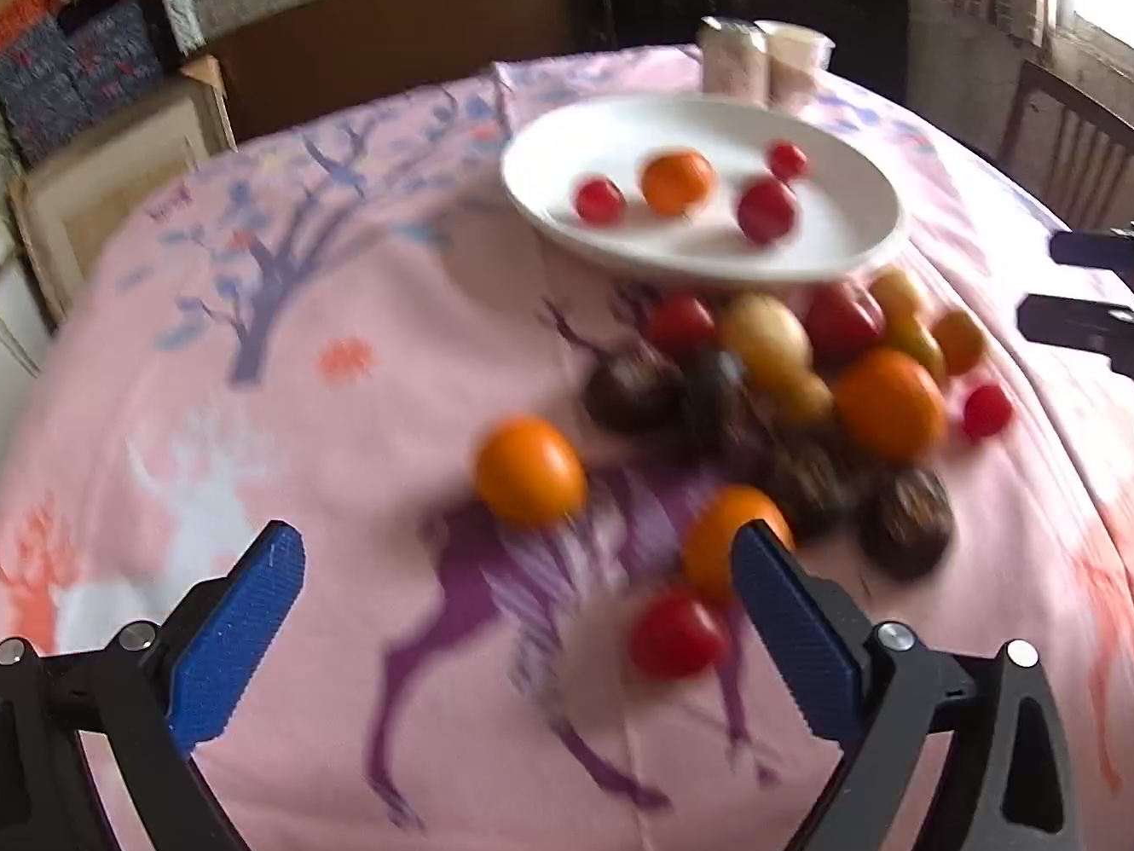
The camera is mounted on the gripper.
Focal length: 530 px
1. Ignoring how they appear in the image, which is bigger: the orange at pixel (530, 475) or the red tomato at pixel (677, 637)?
orange
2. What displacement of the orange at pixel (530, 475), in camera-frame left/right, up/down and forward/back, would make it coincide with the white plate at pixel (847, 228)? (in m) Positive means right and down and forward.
[0.202, -0.126, 0.100]
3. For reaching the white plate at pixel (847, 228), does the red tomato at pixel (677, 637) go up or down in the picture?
up
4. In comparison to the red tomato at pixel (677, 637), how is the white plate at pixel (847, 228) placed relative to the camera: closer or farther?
farther
